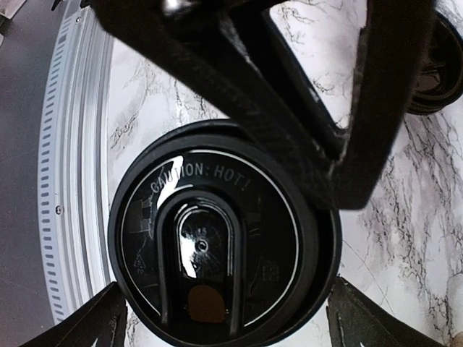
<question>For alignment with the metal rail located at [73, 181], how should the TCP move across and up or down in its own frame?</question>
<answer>left by 0.168 m / down by 0.028 m</answer>
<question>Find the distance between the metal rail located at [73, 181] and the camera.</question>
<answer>0.240 m</answer>
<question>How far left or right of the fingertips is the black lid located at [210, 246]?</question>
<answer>left by 0.006 m</answer>
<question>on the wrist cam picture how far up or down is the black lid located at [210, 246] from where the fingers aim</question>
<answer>up by 0.034 m</answer>
